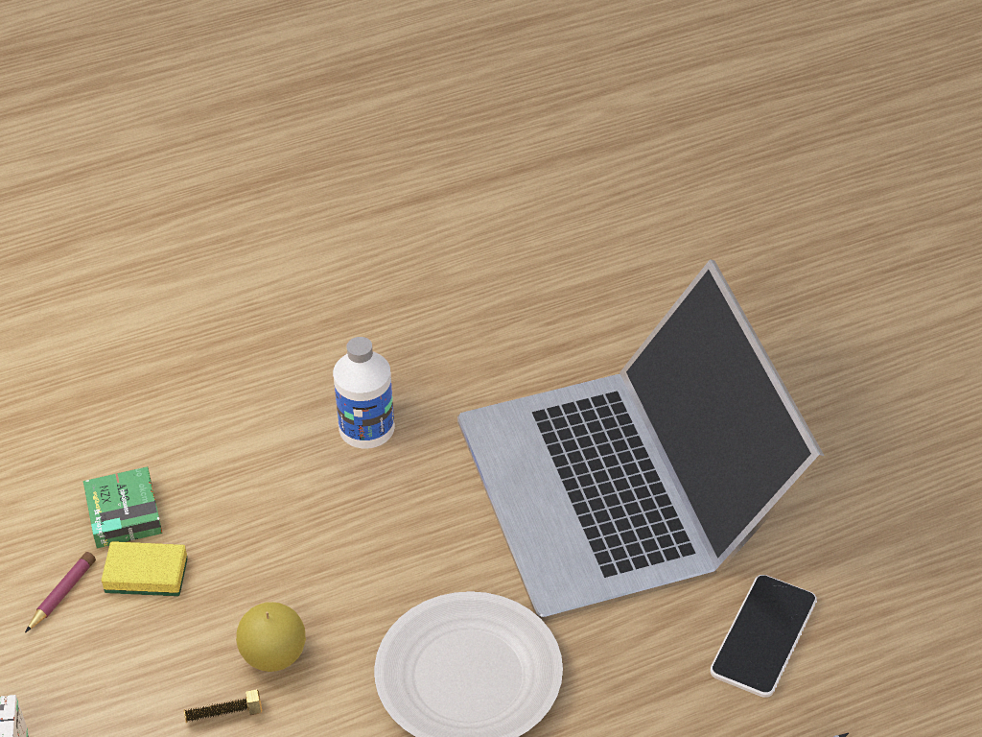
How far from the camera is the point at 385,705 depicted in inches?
84.68

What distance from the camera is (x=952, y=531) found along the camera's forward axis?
7.618 feet

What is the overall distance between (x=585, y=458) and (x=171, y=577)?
0.508 metres

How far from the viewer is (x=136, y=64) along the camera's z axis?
2.925m

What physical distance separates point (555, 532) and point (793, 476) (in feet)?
0.953

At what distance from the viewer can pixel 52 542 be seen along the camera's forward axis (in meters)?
2.329

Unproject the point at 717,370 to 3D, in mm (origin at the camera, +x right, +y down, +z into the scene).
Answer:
(265, 3, 2334)

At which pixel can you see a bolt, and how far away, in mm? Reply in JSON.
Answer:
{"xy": [227, 707], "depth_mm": 2151}

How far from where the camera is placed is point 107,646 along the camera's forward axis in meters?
2.229

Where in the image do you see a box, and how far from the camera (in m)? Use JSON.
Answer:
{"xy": [122, 507], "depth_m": 2.327}

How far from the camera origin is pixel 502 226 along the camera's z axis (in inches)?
105.53

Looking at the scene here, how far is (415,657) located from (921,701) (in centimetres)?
55.2

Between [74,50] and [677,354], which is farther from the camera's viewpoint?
[74,50]

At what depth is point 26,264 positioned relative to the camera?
2.645m

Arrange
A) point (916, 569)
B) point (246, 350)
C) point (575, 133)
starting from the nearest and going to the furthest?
point (916, 569) → point (246, 350) → point (575, 133)

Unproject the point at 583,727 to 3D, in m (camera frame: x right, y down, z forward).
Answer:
(0.100, 0.386, 2.149)

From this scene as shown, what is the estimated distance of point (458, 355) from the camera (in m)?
2.522

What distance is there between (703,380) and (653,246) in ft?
1.147
